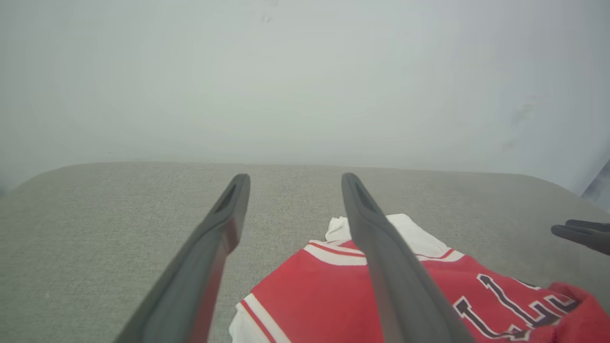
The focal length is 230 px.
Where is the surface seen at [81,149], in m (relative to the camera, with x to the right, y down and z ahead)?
(-0.528, -0.033, 0.535)

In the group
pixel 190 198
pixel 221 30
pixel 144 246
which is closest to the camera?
pixel 144 246

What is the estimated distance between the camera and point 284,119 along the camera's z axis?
56.4 centimetres

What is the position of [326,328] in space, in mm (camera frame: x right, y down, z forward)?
(18, 130, 180)

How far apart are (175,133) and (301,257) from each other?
1.513 ft

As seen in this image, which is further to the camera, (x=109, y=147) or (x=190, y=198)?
(x=109, y=147)

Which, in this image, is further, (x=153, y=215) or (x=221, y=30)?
(x=221, y=30)

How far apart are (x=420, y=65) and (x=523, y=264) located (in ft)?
1.473

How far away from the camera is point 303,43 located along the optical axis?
492 mm

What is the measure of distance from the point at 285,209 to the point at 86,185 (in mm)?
299

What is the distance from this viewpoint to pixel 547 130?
0.686 meters

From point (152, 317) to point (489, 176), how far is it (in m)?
0.617

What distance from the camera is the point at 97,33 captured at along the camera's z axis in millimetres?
435

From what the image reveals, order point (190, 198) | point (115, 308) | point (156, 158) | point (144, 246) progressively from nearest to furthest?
point (115, 308) → point (144, 246) → point (190, 198) → point (156, 158)

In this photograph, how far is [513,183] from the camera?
1.558 ft

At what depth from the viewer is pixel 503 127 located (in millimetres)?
657

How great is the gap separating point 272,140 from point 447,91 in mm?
461

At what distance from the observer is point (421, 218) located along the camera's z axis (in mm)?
330

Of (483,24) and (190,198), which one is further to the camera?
(483,24)

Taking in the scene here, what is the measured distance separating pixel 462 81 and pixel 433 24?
0.169 meters

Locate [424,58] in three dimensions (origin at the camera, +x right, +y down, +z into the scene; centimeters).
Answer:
(28.4, -24.5, 54.0)

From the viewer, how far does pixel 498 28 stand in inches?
20.75

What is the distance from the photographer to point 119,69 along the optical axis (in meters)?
0.470
